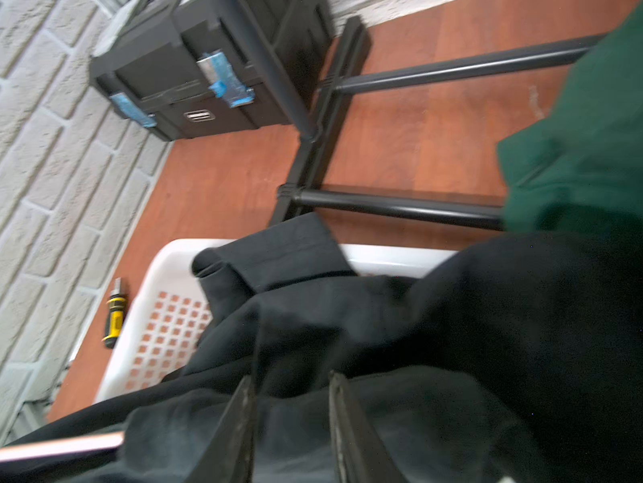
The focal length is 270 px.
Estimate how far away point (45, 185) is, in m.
0.51
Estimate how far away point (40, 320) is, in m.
0.52
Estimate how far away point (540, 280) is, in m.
0.13
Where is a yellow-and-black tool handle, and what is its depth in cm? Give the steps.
Location: (117, 302)
Opposite edges: (111, 348), (119, 278)
Size in the image = √((119 − 111)² + (348 − 278)²) = 70 px
Actual size ≈ 11.8 cm
Distance from the camera = focal length × actual size / size in the image = 270 × 11.8 / 70 = 45.5 cm
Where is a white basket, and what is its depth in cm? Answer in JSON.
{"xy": [168, 317], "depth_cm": 28.9}
